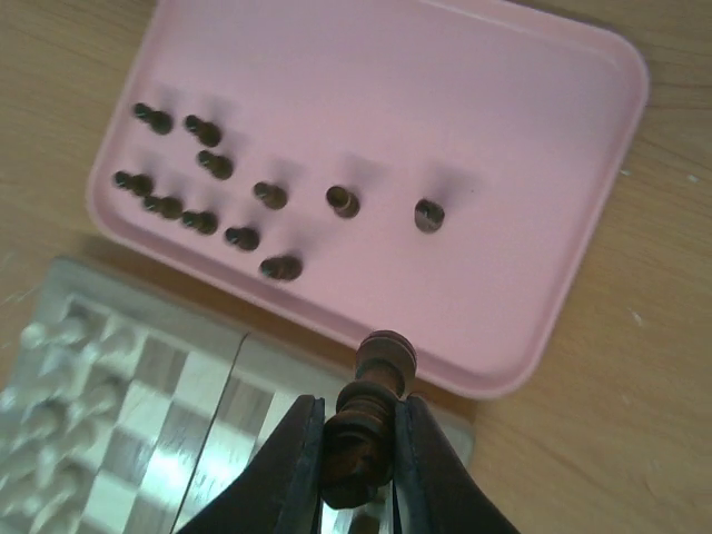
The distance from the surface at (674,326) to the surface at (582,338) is 5 centimeters.
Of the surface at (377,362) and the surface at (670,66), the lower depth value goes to the surface at (377,362).
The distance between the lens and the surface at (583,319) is 25 centimeters.
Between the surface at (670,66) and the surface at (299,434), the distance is 30 centimeters.
